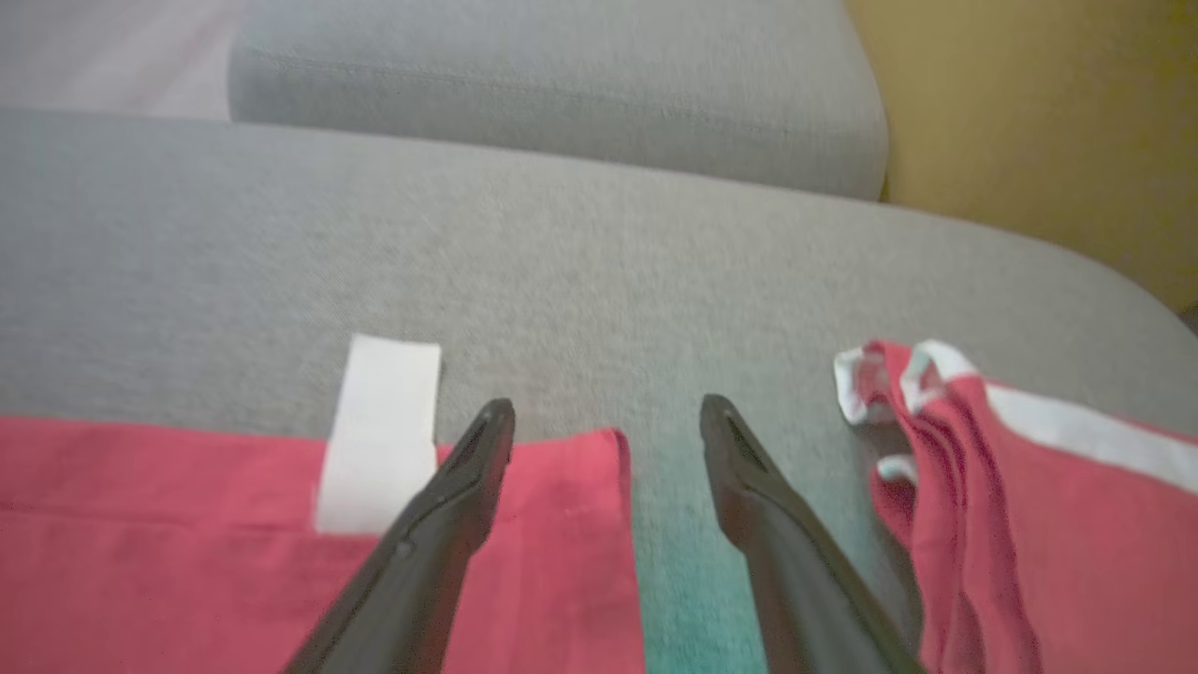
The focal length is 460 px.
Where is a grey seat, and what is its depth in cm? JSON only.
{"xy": [713, 87], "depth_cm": 33.5}
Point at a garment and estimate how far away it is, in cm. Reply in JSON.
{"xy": [172, 574], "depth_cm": 9.6}
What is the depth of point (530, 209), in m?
0.206
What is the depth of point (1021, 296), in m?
0.222
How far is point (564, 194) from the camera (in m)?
0.217
